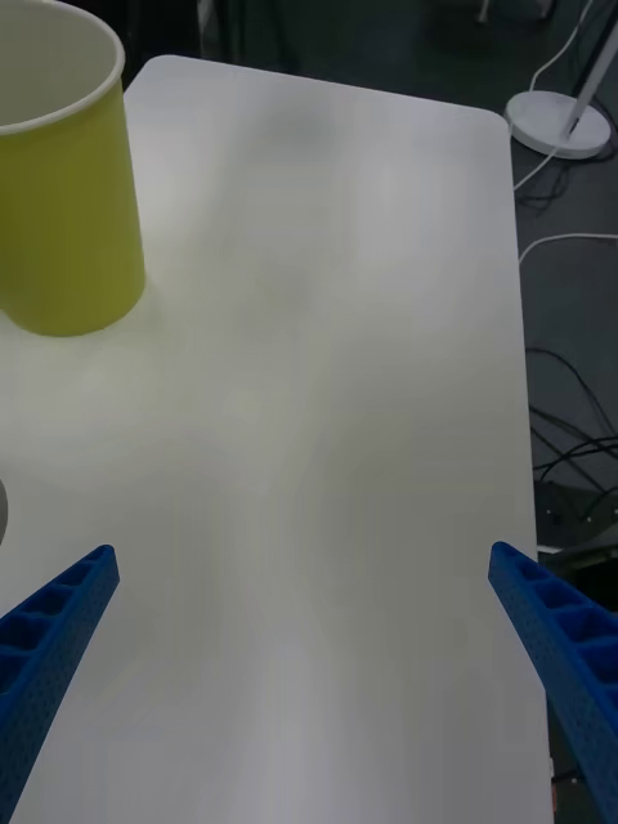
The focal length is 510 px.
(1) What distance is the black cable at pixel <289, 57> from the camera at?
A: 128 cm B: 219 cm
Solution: A
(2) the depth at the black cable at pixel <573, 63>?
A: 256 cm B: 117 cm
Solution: A
